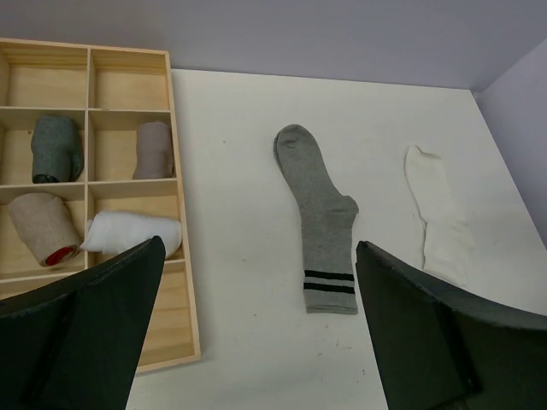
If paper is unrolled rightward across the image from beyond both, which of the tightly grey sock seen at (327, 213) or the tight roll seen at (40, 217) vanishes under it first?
The tight roll.
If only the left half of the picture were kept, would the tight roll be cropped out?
No.
